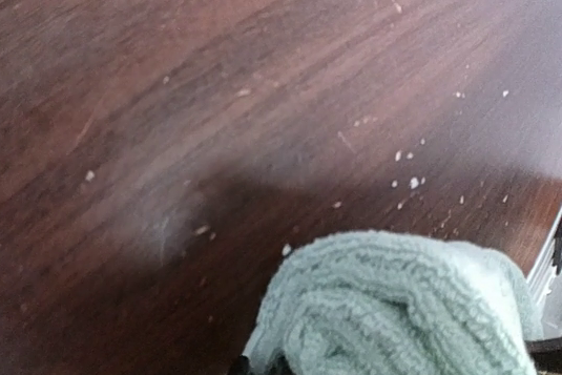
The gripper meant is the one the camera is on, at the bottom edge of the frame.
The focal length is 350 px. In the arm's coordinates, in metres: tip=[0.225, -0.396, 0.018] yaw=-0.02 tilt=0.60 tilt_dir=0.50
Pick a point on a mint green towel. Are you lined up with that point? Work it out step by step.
Mint green towel: pixel (401, 330)
Where the gripper would land if lowered straight down: (263, 372)
Gap right in the picture ≈ 0.018 m
Gap up in the picture ≈ 0.023 m
Picture right, in the arm's axes = (cos(yaw), sin(yaw)) = (cos(-0.02), sin(-0.02)) = (1.000, -0.020)
Picture up, in the arm's axes = (-sin(yaw), cos(yaw)) = (0.020, 1.000)
Move = gap right × picture right + gap up × picture up = 0.018 × (1.000, -0.020) + 0.023 × (0.020, 1.000) = (0.018, 0.023) m
New position = tip + move = (0.225, -0.396) + (0.018, 0.023) = (0.243, -0.373) m
Distance to move = √(0.018² + 0.023²) = 0.029 m
Lined up (within 0.02 m)? 0.029 ≥ 0.02, so no
